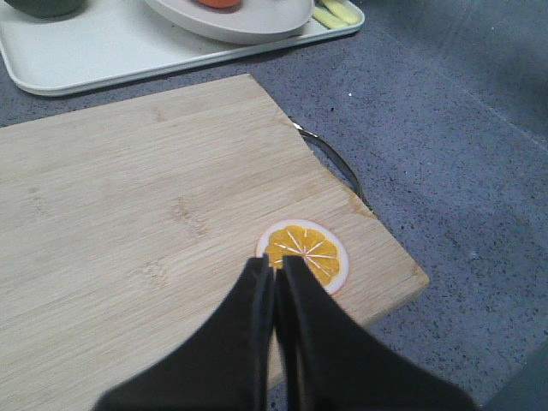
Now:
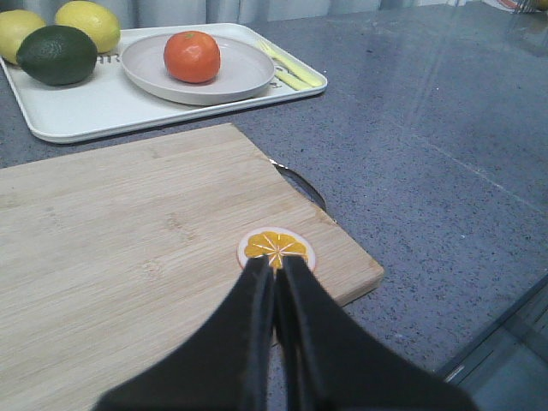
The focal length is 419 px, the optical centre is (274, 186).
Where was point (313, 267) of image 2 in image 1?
[346, 275]
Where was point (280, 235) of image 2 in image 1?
[307, 231]
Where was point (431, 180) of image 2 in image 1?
[483, 152]
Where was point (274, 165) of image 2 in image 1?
[299, 132]
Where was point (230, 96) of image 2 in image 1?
[249, 37]
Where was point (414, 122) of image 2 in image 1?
[465, 72]
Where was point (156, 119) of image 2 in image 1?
[164, 66]
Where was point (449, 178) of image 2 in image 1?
[505, 149]
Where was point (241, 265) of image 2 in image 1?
hidden
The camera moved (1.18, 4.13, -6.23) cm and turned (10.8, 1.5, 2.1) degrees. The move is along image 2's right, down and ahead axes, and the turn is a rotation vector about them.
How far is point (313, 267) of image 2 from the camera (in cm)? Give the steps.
Same point in image 1: (346, 275)
Lens distortion: small
Corrected for the turn = (346, 275) rotated by (-10.8, -1.5, -2.1) degrees = (344, 359)
Parallax in y = 359 − 267 = 92 px
Pixels from centre = 359 − 186 = 173 px
Depth = (focal length × move down − pixels from centre × move ahead) / parallax = (419 × 4.13 − 173 × (-6.23)) / 92 = (1730.47 − (-1077.79)) / 92 = 2808.26 / 92 = 30.5 cm
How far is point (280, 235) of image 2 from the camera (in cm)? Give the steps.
Same point in image 1: (307, 231)
Lens distortion: small
Corrected for the turn = (307, 231) rotated by (-10.8, -1.5, -2.1) degrees = (300, 312)
Parallax in y = 312 − 235 = 77 px
Pixels from centre = 312 − 186 = 126 px
Depth = (focal length × move down − pixels from centre × move ahead) / parallax = (419 × 4.13 − 126 × (-6.23)) / 77 = (1730.47 − (-784.98)) / 77 = 2515.45 / 77 = 32.7 cm
